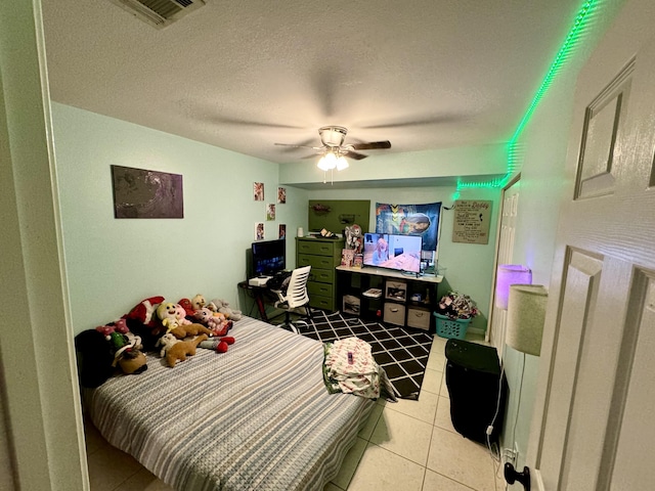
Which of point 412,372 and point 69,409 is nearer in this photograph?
point 69,409

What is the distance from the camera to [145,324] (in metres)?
2.32

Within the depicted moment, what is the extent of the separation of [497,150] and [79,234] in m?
3.91

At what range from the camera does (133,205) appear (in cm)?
232

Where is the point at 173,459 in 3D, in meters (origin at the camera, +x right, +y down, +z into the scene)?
(-0.80, 1.11, 1.31)

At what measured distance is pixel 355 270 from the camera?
394 centimetres

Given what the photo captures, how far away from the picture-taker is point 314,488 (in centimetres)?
128

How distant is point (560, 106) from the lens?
1129mm

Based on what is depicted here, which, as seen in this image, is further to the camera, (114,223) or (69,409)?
(114,223)

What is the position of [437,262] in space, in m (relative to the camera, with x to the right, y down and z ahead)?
(1.62, 0.25, 3.74)

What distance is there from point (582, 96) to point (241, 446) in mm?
1963

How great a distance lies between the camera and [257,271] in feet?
11.5

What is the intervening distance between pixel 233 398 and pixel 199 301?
4.60 feet

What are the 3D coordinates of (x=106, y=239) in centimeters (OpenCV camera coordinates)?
(-189, -5, 217)

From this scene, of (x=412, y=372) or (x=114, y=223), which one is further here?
(x=412, y=372)

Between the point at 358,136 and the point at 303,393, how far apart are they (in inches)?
87.9

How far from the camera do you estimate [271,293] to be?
336 centimetres

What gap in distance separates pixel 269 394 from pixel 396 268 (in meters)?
2.66

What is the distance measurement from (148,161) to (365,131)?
6.72ft

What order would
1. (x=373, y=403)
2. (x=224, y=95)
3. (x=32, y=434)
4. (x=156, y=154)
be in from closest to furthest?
(x=32, y=434)
(x=224, y=95)
(x=373, y=403)
(x=156, y=154)

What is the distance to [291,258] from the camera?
4355 mm

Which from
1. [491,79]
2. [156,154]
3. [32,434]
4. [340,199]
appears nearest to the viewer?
[32,434]

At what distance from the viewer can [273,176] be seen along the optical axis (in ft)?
12.6
